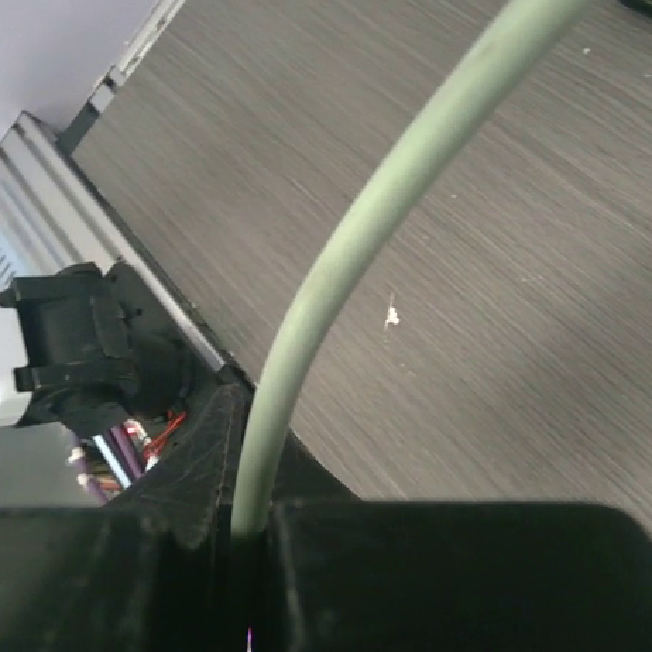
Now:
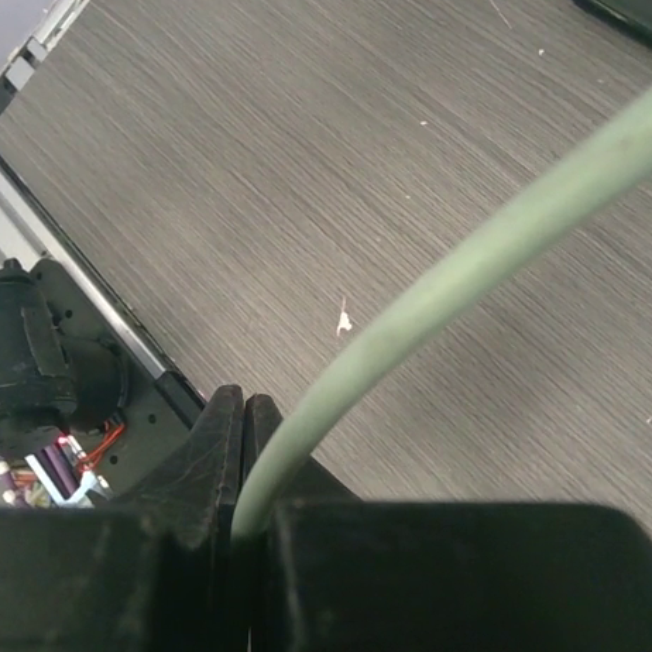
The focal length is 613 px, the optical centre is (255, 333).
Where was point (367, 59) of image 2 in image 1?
[416, 68]
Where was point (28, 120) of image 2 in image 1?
[108, 139]
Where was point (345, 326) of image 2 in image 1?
[392, 320]
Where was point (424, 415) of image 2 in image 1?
[468, 406]
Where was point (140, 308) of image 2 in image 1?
[203, 306]
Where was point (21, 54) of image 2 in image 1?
[105, 81]
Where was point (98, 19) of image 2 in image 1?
[170, 46]
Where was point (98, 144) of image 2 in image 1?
[168, 158]
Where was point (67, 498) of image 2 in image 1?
[134, 482]
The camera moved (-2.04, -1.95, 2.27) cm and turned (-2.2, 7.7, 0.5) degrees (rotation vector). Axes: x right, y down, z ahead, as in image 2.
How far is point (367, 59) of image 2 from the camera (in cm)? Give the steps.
Match in image 1: (416, 68)
Lens distortion: small
Without the rotation = (416, 68) rotated by (2.2, -7.7, -0.5) degrees = (330, 46)
Shift in x = 330 - 367 = -37 px
Pixels from centre = 330 - 255 = 75 px
Depth = (focal length * move right - pixels from centre * move ahead) / shift = (613 * (-2.04) - 75 * 2.27) / (-37) = (-1250.52 - 170.25) / (-37) = -1420.77 / (-37) = 38.4 cm
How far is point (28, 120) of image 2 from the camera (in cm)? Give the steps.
Match in image 1: (108, 139)
Lens distortion: small
Without the rotation = (108, 139) rotated by (2.2, -7.7, -0.5) degrees = (13, 105)
Shift in x = 13 - 28 = -15 px
Pixels from centre = 13 - 255 = -242 px
Depth = (focal length * move right - pixels from centre * move ahead) / shift = (613 * (-2.04) - (-242) * 2.27) / (-15) = (-1250.52 - (-549.34)) / (-15) = -701.18 / (-15) = 46.7 cm
